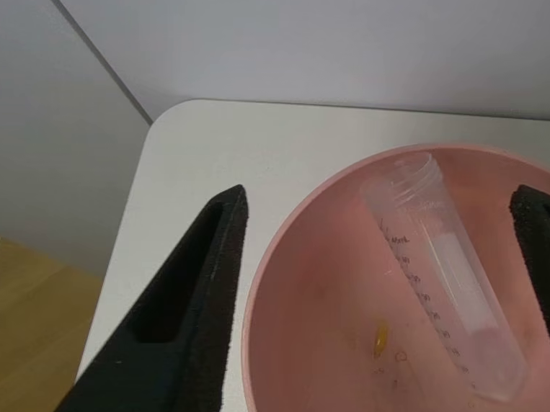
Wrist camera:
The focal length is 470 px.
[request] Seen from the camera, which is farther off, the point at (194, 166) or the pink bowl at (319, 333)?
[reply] point at (194, 166)
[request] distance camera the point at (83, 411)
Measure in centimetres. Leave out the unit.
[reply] 6.8
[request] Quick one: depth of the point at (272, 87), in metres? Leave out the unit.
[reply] 0.271
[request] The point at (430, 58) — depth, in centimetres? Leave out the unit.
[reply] 22.3
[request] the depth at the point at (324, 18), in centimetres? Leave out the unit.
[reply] 21.1
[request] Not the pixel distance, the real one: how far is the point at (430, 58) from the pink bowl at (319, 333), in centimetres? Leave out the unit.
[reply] 14.3
